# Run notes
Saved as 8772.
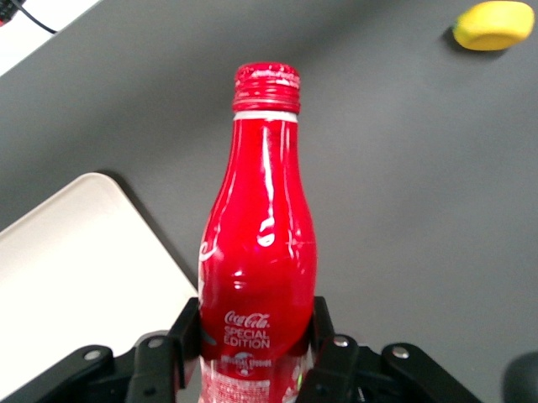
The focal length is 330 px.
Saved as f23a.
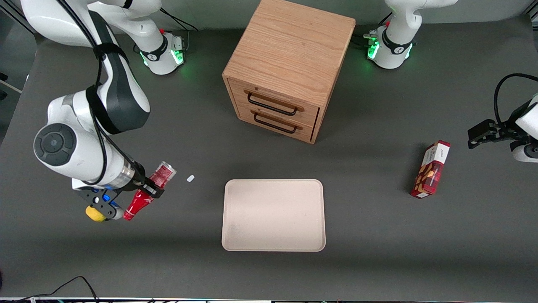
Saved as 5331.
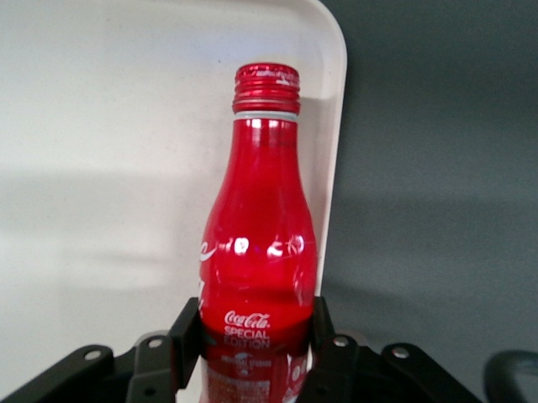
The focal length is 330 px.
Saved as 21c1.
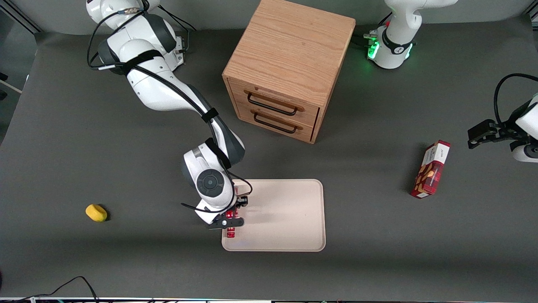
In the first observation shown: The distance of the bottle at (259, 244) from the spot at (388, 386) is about 59mm.
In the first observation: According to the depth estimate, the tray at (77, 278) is 451mm from the camera.
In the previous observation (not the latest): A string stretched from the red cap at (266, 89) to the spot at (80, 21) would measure 123mm.
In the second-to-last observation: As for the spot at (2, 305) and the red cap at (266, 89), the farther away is the spot at (2, 305).
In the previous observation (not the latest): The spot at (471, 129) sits 185mm from the camera.
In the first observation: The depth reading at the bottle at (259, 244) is 115mm.
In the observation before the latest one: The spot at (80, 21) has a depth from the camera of 168mm.
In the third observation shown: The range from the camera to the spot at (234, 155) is 124mm.
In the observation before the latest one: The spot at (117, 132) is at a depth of 176mm.
